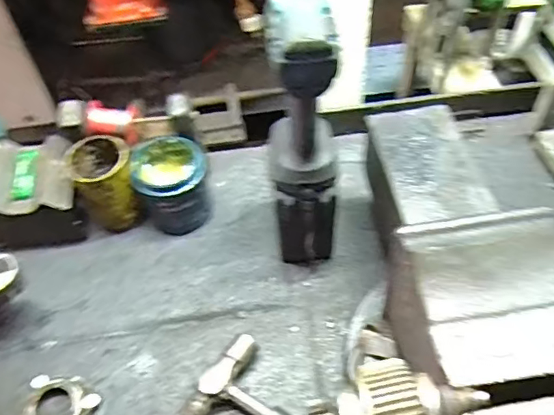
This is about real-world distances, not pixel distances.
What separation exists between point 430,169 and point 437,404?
1.147 feet

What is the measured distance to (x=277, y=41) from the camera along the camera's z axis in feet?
1.478

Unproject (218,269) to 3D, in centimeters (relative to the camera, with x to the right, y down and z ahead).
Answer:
(-7.7, 8.2, 69.0)

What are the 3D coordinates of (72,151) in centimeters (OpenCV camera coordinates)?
(-26.2, -7.1, 68.7)

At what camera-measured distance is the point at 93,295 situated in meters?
0.675

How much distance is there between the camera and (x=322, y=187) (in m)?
0.592

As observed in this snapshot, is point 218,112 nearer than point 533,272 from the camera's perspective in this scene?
No

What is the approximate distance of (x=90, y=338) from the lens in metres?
0.643

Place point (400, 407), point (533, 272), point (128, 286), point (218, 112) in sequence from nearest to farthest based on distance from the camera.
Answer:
1. point (400, 407)
2. point (533, 272)
3. point (128, 286)
4. point (218, 112)

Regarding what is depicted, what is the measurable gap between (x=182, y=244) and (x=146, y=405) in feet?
0.742

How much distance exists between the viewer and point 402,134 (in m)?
0.619

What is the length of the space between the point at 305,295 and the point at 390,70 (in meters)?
1.184

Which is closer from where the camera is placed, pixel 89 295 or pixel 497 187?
pixel 89 295

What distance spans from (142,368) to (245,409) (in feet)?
0.457

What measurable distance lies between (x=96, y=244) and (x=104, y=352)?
6.21 inches

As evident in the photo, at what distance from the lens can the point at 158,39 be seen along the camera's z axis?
237.0 cm

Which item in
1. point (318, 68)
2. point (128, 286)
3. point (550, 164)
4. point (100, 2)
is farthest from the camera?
point (100, 2)

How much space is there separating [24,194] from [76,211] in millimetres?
65

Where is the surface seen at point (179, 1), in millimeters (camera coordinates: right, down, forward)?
(-413, -881, 2320)

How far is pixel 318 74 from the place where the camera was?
46.2cm

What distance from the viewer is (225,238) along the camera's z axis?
73.0 cm

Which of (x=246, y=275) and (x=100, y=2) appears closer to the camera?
(x=246, y=275)

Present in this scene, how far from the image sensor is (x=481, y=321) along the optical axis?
12.92 inches
